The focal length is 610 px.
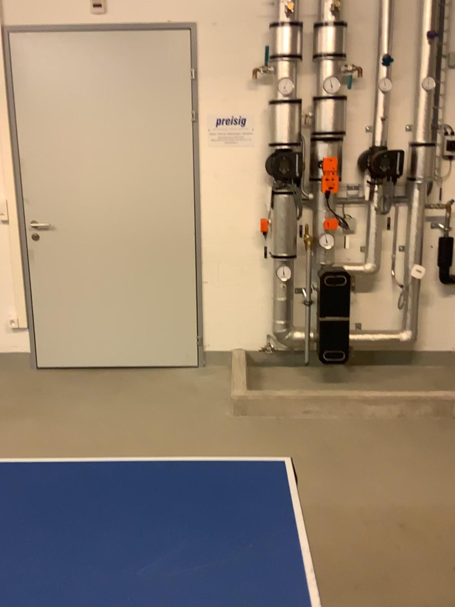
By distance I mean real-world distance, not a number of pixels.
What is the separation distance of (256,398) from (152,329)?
97 centimetres

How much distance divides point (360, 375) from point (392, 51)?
204cm

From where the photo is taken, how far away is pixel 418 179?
3950 millimetres

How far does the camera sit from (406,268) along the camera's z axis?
406cm

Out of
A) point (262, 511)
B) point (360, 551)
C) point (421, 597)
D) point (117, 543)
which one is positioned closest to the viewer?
point (117, 543)

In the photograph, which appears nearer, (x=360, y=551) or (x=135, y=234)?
(x=360, y=551)

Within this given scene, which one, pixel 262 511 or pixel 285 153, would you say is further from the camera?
pixel 285 153

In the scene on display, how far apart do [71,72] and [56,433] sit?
86.6 inches

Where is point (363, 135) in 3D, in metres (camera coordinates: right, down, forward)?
(0.87, -1.08, 3.92)

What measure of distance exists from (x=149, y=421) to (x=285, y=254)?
136cm

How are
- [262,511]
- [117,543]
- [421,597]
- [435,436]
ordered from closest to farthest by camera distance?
[117,543] → [262,511] → [421,597] → [435,436]

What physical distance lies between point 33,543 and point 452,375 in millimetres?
3331

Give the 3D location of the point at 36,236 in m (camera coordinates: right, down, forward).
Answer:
(-1.27, -0.44, 4.05)

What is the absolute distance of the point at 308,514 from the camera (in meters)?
2.57

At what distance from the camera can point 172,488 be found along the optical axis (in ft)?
4.59

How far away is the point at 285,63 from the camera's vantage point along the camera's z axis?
3646mm

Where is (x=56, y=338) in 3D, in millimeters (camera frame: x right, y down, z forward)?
(-1182, 238, 4253)

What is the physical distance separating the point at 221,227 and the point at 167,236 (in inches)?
14.5

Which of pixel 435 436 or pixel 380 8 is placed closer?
pixel 435 436

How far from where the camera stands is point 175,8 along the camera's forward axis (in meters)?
3.70

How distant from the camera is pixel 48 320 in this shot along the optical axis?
4.21 m

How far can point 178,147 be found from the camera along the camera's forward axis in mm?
3903

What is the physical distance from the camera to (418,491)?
2.74 metres
